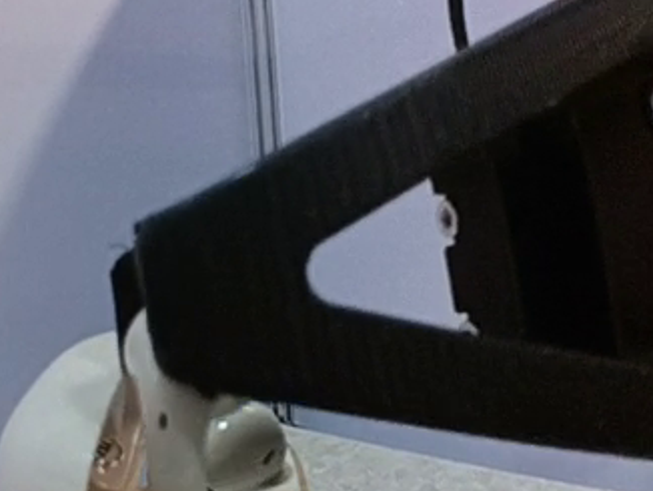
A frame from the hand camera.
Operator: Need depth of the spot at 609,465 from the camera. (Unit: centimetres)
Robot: The camera is 75.7 centimetres from the spot at 609,465.
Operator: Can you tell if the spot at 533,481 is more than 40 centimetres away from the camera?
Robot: Yes.
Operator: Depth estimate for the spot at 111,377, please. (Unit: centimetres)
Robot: 8.3 centimetres, roughly.
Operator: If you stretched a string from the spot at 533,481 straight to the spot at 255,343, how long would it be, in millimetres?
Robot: Straight line: 790 millimetres.
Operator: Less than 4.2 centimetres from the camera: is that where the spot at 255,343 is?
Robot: No.
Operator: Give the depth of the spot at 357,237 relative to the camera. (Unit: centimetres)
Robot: Estimated at 93.3 centimetres.
